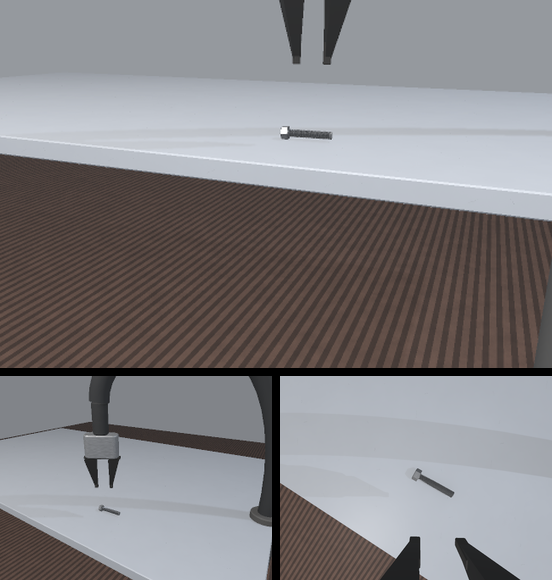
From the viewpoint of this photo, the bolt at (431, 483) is 22cm away.
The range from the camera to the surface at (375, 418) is 23cm.
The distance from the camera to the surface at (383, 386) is 22cm.
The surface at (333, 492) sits 24cm from the camera.
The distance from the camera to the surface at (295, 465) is 24cm.
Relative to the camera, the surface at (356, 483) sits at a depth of 24cm.
